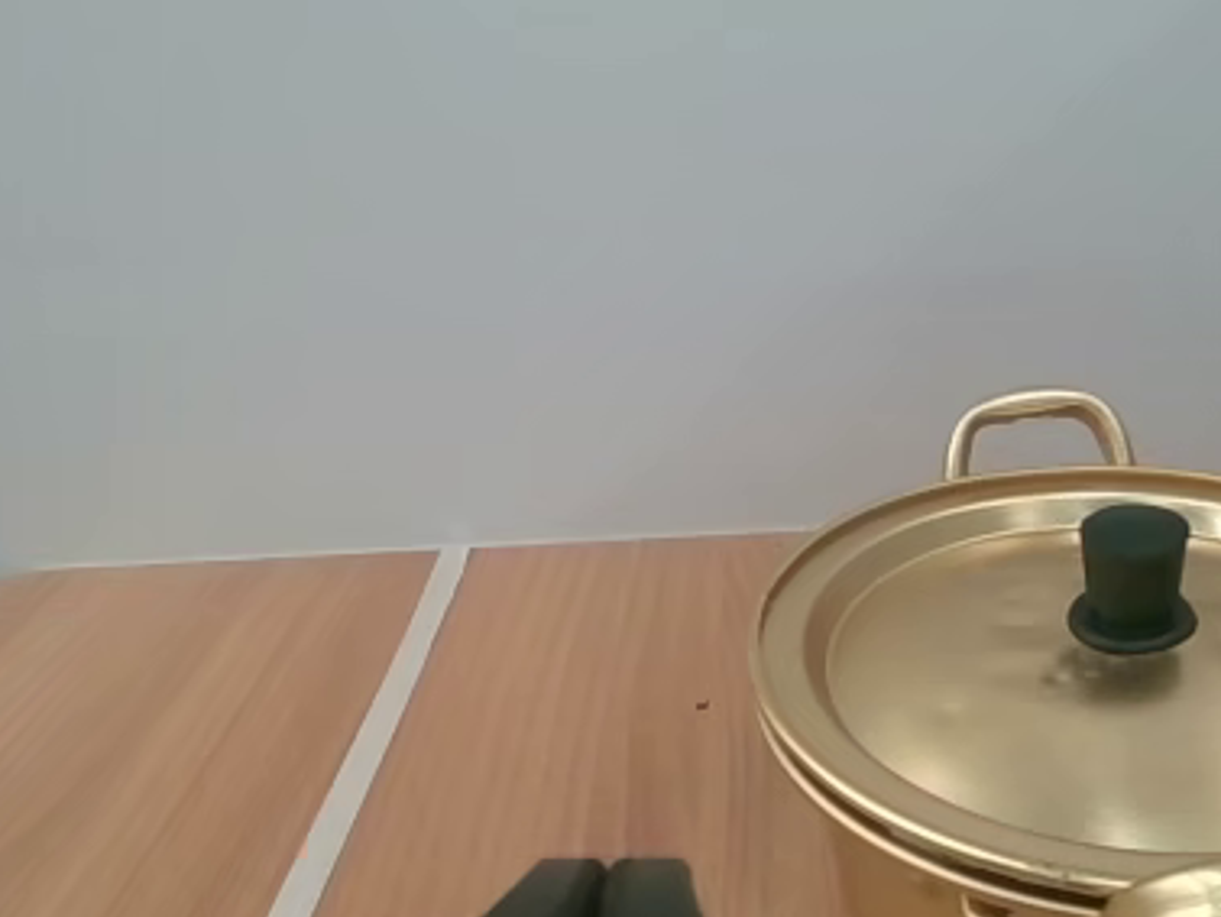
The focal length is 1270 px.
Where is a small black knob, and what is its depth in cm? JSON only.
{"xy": [1128, 607], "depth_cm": 26.7}
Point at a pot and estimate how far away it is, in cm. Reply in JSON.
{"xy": [1151, 743], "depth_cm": 24.6}
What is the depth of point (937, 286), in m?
0.445
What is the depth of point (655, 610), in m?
0.451
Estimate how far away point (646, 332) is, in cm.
45.8
